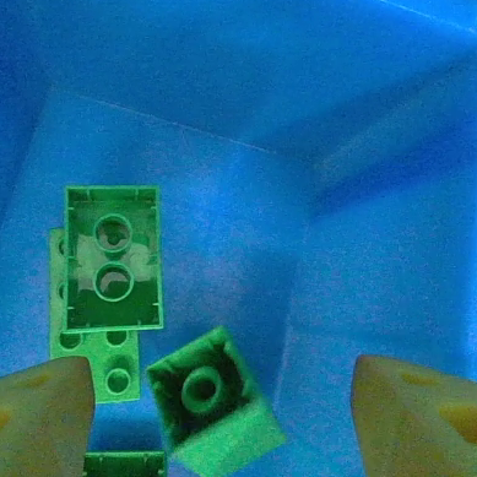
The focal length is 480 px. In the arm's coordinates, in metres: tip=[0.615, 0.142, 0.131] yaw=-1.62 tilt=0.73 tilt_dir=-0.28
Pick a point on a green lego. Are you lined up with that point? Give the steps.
Green lego: at (217, 417)
Going straight down, the gripper lands at: (178, 357)
Gap right in the picture ≈ 0.012 m
Gap up in the picture ≈ -0.018 m
Picture right, in the arm's axes = (cos(yaw), sin(yaw)) = (cos(-1.62), sin(-1.62)) = (-0.049, -0.999)
Picture up, in the arm's axes = (-sin(yaw), cos(yaw)) = (0.999, -0.049)
Move = gap right × picture right + gap up × picture up = 0.012 × (-0.049, -0.999) + (-0.018) × (0.999, -0.049) = (-0.019, -0.011) m
Goal = tip + move = (0.615, 0.142) + (-0.019, -0.011) = (0.596, 0.131) m
Length of the move = √((-0.019)² + (-0.011)²) = 0.022 m
Lined up (within 0.02 m)? 0.022 ≥ 0.02, so no
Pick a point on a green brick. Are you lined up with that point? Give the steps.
Green brick: at (110, 351)
Going straight down, the gripper lands at: (178, 357)
Gap right in the picture ≈ -0.022 m
Gap up in the picture ≈ 0.002 m
Picture right, in the arm's axes = (cos(yaw), sin(yaw)) = (cos(-1.62), sin(-1.62)) = (-0.049, -0.999)
Picture up, in the arm's axes = (-sin(yaw), cos(yaw)) = (0.999, -0.049)
Move = gap right × picture right + gap up × picture up = -0.022 × (-0.049, -0.999) + 0.002 × (0.999, -0.049) = (0.003, 0.022) m
Goal = tip + move = (0.615, 0.142) + (0.003, 0.022) = (0.618, 0.164) m
Length of the move = √(0.003² + 0.022²) = 0.022 m
Lined up (within 0.02 m)? 0.022 ≥ 0.02, so no
